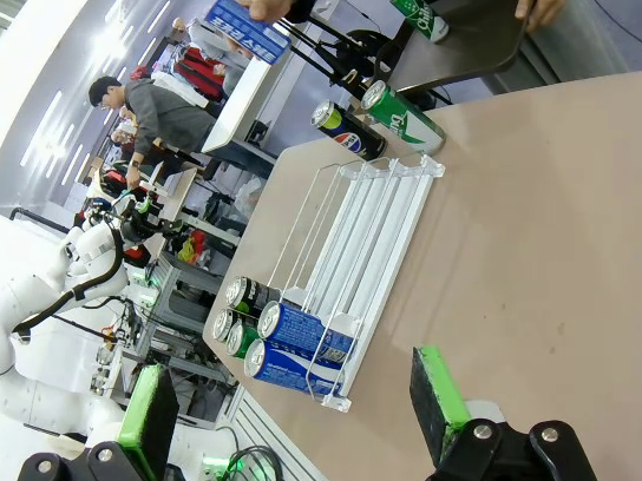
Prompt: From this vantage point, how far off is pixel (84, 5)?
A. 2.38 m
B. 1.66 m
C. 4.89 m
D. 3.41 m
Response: D. 3.41 m

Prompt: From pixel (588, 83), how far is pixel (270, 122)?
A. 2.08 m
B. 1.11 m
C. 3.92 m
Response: C. 3.92 m

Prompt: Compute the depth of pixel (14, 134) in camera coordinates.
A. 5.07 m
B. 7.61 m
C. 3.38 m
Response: C. 3.38 m

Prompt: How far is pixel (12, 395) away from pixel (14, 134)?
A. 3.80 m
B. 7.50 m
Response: A. 3.80 m

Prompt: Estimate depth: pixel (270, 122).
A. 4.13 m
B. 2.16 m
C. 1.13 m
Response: A. 4.13 m

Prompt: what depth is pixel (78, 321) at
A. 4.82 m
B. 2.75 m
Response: B. 2.75 m

